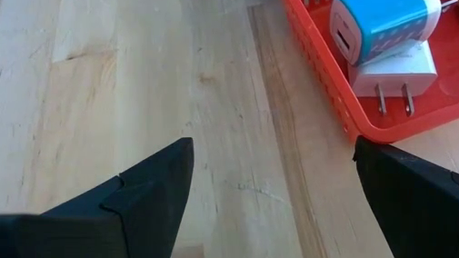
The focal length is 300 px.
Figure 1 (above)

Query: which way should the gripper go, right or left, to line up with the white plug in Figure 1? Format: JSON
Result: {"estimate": "right"}
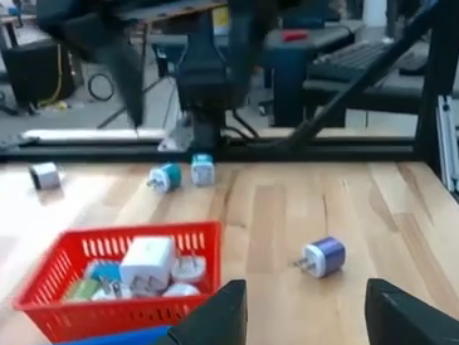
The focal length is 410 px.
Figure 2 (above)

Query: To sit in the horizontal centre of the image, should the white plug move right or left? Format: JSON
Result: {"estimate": "right"}
